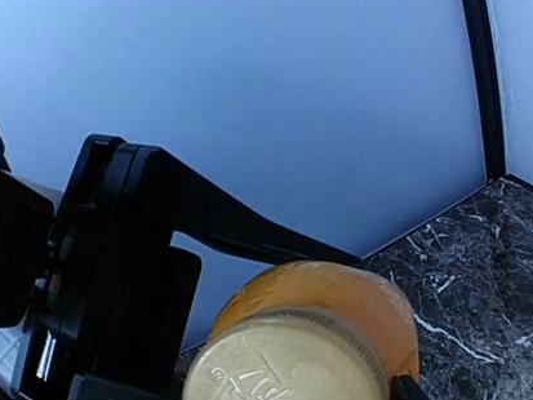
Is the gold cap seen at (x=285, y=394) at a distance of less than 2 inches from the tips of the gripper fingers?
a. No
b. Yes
b. Yes
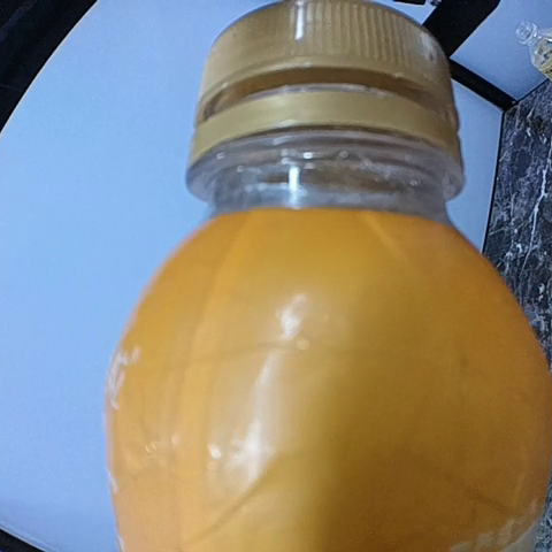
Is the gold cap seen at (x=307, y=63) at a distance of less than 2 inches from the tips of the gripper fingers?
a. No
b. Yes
a. No
